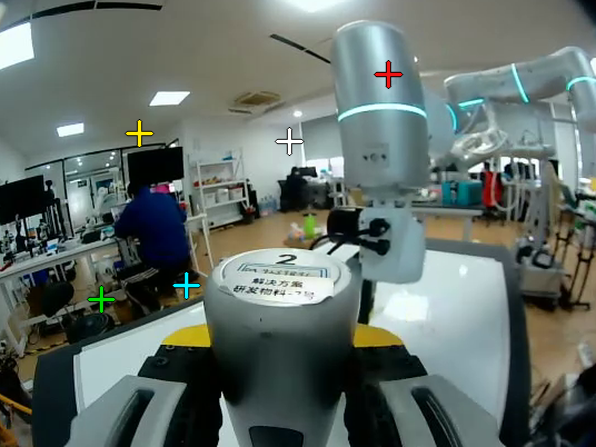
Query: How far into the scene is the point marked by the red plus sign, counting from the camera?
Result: About 0.6 ft.
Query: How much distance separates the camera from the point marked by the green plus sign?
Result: About 5.1 ft.
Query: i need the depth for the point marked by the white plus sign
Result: About 20.4 ft.
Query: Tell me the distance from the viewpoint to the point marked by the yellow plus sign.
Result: About 14.6 ft.
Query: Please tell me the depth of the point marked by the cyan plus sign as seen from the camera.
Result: About 7.7 ft.
